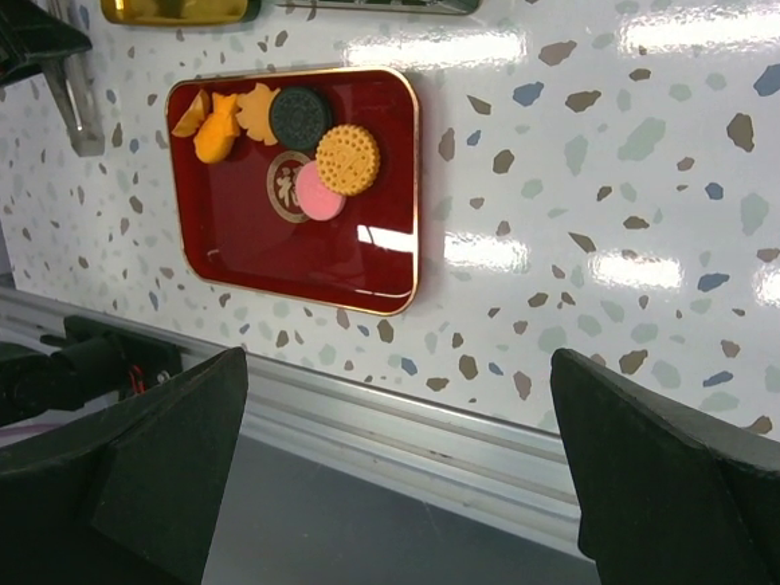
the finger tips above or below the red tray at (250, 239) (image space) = below
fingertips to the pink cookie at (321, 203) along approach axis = 8.8in
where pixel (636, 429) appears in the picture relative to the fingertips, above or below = below
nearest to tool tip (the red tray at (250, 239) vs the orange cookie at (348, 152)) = the orange cookie
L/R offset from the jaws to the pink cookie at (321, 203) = left 2.3in
